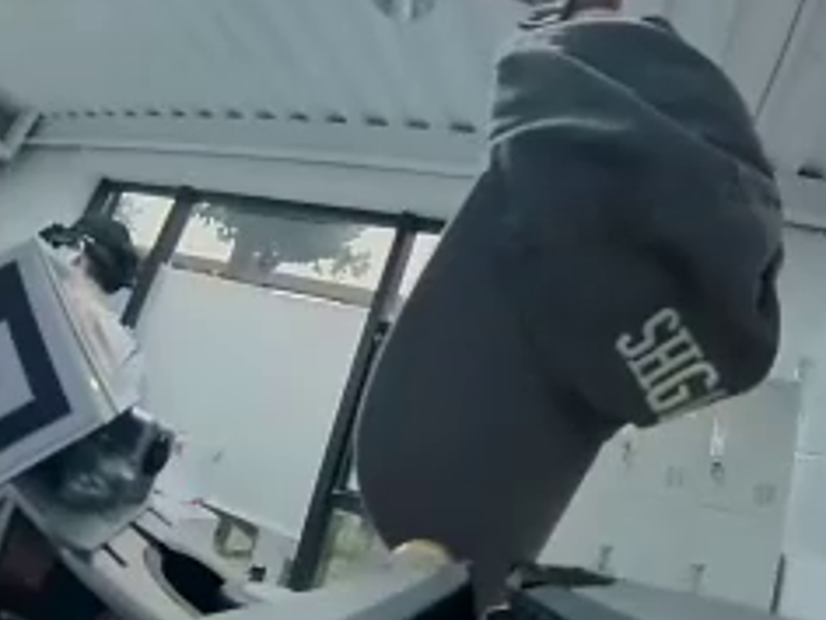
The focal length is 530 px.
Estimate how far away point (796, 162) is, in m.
2.184
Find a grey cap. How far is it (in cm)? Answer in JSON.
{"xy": [572, 288], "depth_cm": 17.2}
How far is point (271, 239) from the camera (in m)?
3.110
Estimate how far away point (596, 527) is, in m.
1.574
